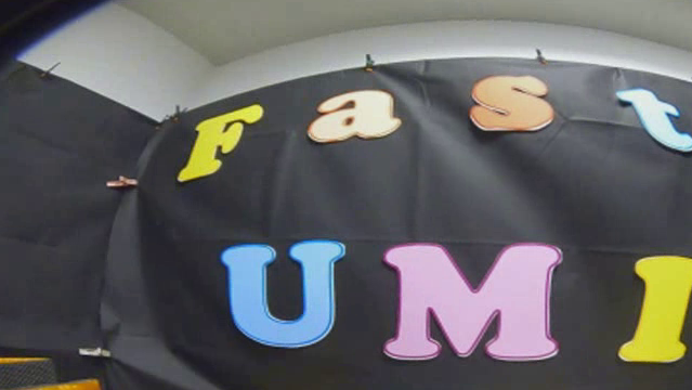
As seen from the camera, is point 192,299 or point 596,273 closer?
point 596,273

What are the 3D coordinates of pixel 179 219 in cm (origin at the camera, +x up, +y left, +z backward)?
(-3.3, 46.6, -81.9)

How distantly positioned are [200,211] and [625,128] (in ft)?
3.634

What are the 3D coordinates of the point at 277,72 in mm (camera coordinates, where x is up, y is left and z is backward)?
(485, 240, -971)

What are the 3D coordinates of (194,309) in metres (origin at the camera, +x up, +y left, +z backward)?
(-0.305, 0.427, -0.768)

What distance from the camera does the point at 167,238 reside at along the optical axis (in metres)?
0.799

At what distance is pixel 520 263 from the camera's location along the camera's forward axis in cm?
57.7

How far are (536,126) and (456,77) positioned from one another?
0.811 ft

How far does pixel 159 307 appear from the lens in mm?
752

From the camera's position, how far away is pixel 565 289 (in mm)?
528

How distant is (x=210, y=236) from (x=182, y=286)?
172mm

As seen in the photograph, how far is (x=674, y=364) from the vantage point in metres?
0.350

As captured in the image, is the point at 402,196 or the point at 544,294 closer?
the point at 544,294

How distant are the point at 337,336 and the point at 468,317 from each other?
29.9 cm

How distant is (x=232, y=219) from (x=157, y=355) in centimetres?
51.2

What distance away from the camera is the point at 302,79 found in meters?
0.906

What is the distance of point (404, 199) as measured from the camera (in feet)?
2.298

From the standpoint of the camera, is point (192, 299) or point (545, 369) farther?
point (192, 299)

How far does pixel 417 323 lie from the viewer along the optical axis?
61.7 centimetres

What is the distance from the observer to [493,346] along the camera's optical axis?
549 millimetres

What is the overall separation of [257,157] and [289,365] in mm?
610
